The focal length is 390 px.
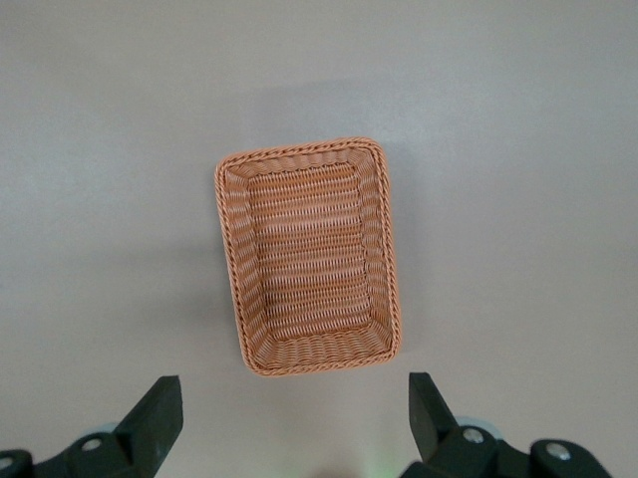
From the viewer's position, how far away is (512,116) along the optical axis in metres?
0.581

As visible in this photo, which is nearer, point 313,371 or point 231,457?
point 313,371

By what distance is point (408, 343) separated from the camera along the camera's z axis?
25.06 inches

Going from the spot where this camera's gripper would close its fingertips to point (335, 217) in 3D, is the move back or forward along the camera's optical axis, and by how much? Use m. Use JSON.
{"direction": "forward", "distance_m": 0.442}

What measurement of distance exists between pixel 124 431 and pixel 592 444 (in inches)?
32.27

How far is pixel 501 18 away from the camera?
559mm

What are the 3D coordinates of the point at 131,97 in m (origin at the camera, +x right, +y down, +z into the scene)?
(-0.288, -0.217, 0.578)

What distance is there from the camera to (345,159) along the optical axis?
1.905ft

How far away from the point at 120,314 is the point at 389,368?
17.79 inches

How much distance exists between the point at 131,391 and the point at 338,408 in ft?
1.151

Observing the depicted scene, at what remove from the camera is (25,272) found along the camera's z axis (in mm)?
616

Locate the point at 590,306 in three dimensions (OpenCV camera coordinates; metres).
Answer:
(0.441, 0.108, 0.626)

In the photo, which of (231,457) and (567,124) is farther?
(231,457)

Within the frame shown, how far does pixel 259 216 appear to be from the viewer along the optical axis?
606 mm

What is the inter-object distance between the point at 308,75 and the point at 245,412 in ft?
1.826

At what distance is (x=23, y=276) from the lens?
0.617 m

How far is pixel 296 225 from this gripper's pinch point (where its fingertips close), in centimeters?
45.3

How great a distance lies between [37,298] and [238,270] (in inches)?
13.74

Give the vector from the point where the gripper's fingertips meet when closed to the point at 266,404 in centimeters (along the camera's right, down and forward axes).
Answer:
(-8.2, 21.8, 48.5)

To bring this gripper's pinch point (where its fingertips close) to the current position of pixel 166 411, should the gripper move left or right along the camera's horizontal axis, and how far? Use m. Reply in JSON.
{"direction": "left", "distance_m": 0.043}

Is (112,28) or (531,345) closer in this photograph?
(112,28)

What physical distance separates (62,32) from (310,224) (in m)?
0.464

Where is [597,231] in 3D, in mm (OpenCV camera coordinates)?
(439, -14, 607)

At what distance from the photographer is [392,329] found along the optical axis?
0.580 metres

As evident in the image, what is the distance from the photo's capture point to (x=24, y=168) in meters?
0.592
